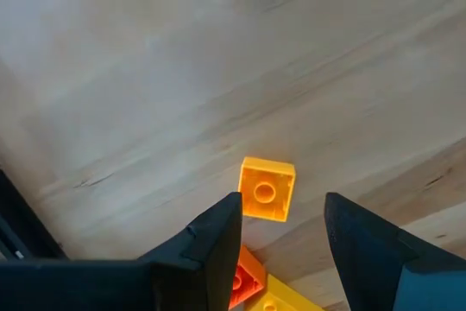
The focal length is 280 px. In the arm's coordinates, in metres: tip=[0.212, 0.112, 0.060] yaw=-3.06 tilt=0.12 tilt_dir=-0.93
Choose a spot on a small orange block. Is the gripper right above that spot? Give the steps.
Small orange block: pixel (267, 177)
Going straight down, the gripper lands at: (285, 164)
Offset right in the image ≈ -0.011 m
Offset up in the image ≈ -0.007 m
Image right, in the arm's axes = (cos(yaw), sin(yaw)) = (cos(-3.06), sin(-3.06)) = (-0.997, -0.082)
Image up, in the arm's axes = (-sin(yaw), cos(yaw)) = (0.082, -0.997)
Move = offset right × image right + offset up × image up = -0.011 × (-0.997, -0.082) + (-0.007) × (0.082, -0.997) = (0.010, 0.008) m
Goal = tip + move = (0.212, 0.112) + (0.010, 0.008) = (0.222, 0.120) m
Length of the move = √(0.010² + 0.008²) = 0.013 m
Lined up (within 0.02 m)? 0.013 < 0.02, so yes
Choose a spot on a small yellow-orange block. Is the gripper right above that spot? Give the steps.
Small yellow-orange block: pixel (279, 298)
Going straight down, the gripper lands at: (285, 164)
Offset right in the image ≈ -0.002 m
Offset up in the image ≈ -0.098 m
Image right, in the arm's axes = (cos(yaw), sin(yaw)) = (cos(-3.06), sin(-3.06)) = (-0.997, -0.082)
Image up, in the arm's axes = (-sin(yaw), cos(yaw)) = (0.082, -0.997)
Move = offset right × image right + offset up × image up = -0.002 × (-0.997, -0.082) + (-0.098) × (0.082, -0.997) = (-0.006, 0.098) m
Goal = tip + move = (0.212, 0.112) + (-0.006, 0.098) = (0.206, 0.210) m
Length of the move = √((-0.006)² + 0.098²) = 0.098 m
Lined up (within 0.02 m)? 0.098 ≥ 0.02, so no
